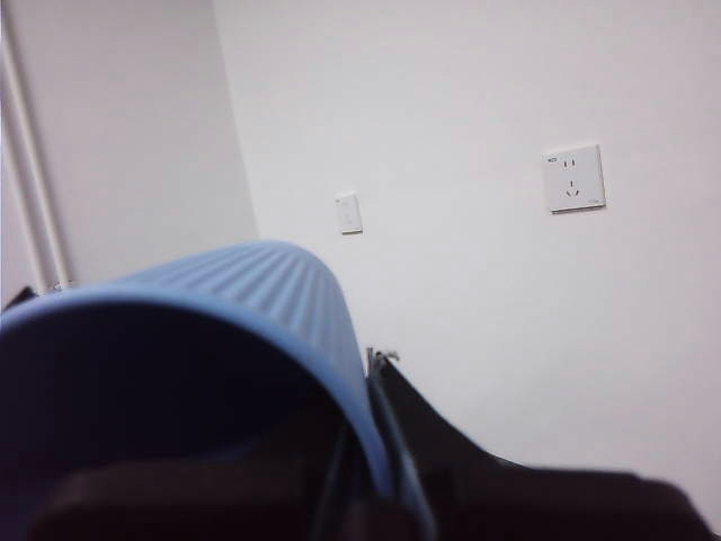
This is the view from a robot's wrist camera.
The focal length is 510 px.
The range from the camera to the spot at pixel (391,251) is 40.5 inches.
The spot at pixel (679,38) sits 24.1 inches from the camera.
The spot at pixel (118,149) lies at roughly 40.8 inches from the camera.
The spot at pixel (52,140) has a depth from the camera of 38.6 inches.
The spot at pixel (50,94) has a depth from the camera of 38.6 inches.
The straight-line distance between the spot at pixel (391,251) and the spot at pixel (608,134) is 18.2 inches.
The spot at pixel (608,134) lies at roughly 27.2 inches from the camera.
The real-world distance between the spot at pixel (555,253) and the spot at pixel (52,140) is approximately 37.2 inches.
